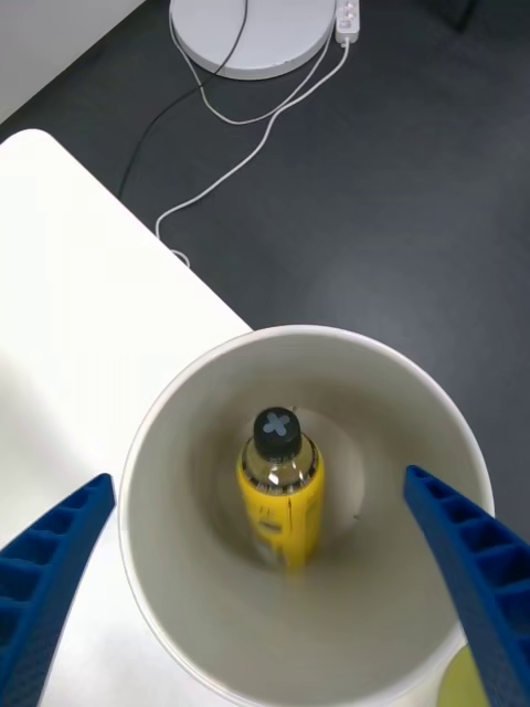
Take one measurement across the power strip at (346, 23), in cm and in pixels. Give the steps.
True size ≈ 8.1 cm
Edges: (335, 23), (359, 23)
Size in pixels = 359 − 335 = 24 px
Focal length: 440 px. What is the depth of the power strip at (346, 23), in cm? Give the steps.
Depth = focal length × true size / size in pixels = 440 × 8.1 / 24 = 148.5 cm
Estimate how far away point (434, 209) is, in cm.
131.8
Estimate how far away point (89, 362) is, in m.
0.502
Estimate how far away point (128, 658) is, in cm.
43.2
